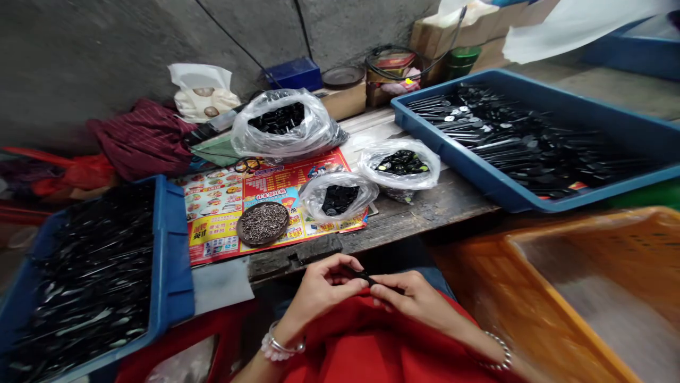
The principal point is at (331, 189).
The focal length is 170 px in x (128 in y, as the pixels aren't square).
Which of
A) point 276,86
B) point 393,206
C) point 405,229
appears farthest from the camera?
point 276,86

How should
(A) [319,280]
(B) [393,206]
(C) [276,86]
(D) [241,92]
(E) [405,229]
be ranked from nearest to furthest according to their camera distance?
(A) [319,280], (E) [405,229], (B) [393,206], (C) [276,86], (D) [241,92]

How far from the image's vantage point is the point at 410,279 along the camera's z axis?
0.225m

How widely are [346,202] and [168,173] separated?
1.622 ft

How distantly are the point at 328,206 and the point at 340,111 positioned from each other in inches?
14.66

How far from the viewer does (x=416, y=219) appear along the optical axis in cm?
32.2

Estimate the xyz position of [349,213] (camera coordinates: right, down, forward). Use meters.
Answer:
(0.034, 0.061, 0.320)

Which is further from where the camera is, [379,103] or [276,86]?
[379,103]

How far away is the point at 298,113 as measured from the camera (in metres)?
0.365

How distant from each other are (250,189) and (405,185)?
1.230ft

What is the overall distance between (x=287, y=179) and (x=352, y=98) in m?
0.349

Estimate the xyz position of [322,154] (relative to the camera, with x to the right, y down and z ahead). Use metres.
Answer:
(-0.026, -0.128, 0.463)

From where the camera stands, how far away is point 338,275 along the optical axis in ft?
0.900

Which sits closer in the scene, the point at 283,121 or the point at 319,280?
the point at 319,280

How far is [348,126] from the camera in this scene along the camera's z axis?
51.0cm

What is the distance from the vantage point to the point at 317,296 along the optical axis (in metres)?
0.211

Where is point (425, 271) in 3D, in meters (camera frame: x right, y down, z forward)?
(0.205, 0.238, 0.366)

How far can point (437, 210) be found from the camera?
1.062ft

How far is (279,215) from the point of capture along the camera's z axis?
1.191ft

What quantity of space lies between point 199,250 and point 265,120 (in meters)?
0.407

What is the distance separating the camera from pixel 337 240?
1.047 feet

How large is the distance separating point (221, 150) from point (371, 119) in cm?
44.1
